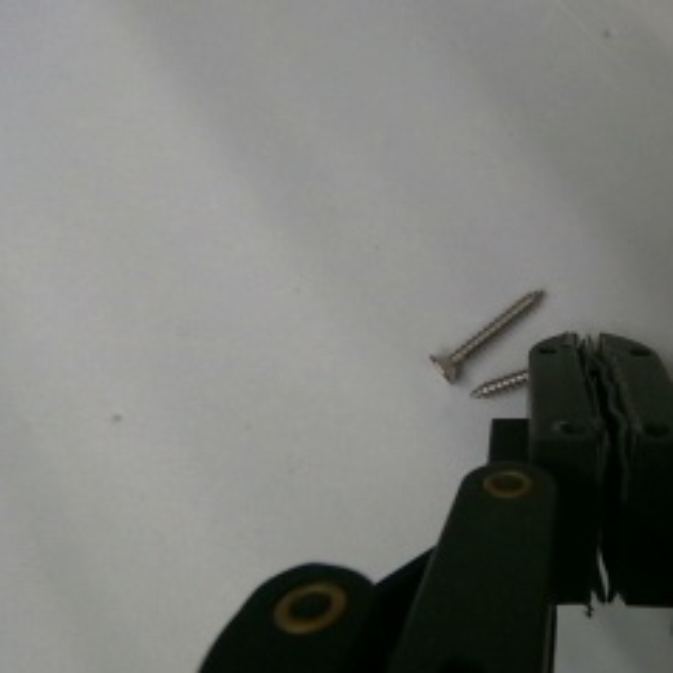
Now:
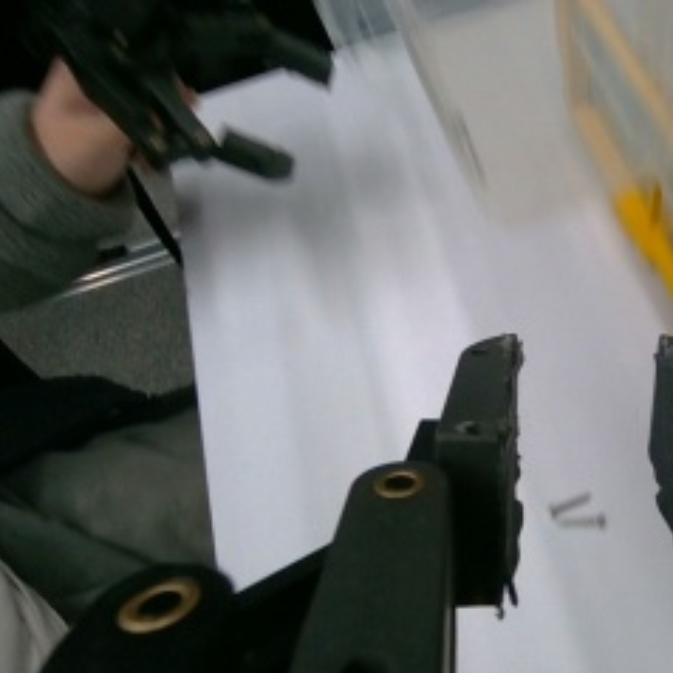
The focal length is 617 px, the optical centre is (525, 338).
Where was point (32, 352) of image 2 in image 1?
out of view
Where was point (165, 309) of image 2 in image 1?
out of view
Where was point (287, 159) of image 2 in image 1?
out of view
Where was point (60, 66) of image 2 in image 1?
out of view
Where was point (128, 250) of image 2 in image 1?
out of view
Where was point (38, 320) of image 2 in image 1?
out of view
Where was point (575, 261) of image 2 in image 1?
out of view
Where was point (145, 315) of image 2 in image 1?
out of view
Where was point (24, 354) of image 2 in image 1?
out of view
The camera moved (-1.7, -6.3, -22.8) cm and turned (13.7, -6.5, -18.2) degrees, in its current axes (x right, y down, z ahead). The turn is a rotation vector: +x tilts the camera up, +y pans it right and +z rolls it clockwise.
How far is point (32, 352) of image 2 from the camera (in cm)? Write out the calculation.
Same point in image 1: out of view, so can't triangulate
Estimated depth ≈ 119.3 cm
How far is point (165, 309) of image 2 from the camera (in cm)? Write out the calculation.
Same point in image 1: out of view, so can't triangulate
Estimated depth ≈ 121.7 cm
